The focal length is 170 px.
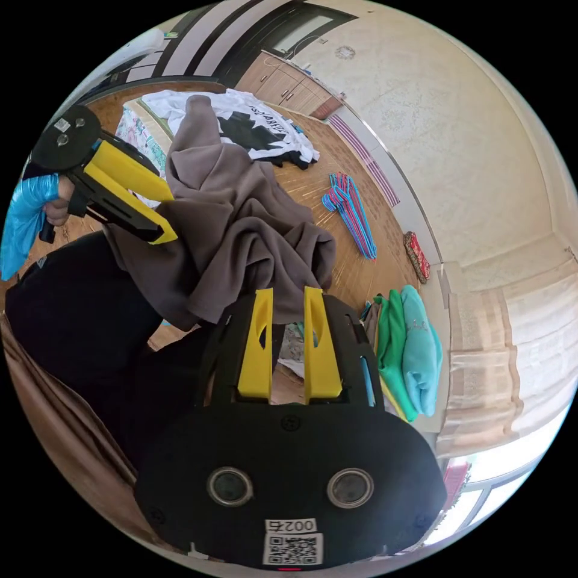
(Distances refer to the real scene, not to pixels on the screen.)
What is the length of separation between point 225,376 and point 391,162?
2.604 m

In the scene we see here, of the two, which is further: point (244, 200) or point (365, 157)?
point (365, 157)

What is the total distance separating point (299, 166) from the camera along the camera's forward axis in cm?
64.7

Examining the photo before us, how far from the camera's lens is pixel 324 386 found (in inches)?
2.39

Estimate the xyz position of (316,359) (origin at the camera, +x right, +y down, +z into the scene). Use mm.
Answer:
(11, 30, 71)

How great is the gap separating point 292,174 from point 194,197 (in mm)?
494

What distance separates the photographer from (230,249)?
0.266 metres

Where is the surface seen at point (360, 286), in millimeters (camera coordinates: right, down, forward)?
(306, -23, 712)

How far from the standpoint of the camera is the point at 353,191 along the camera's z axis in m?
0.825

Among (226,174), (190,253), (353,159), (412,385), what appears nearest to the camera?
(190,253)

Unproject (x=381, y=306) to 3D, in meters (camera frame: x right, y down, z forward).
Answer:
(0.287, 0.049, 0.493)

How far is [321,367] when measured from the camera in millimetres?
68

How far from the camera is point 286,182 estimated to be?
1.835 ft

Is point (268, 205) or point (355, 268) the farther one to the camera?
point (355, 268)

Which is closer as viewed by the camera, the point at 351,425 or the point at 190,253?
the point at 351,425

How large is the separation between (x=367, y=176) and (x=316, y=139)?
101.0cm

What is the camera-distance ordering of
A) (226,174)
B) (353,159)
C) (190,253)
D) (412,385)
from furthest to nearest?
(353,159)
(226,174)
(412,385)
(190,253)

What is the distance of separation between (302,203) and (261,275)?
1.382 feet

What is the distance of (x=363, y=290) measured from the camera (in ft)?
2.387

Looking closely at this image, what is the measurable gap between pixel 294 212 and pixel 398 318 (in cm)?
43.5

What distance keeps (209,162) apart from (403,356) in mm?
652

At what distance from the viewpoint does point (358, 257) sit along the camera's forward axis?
30.67 inches

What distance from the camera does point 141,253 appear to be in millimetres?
182
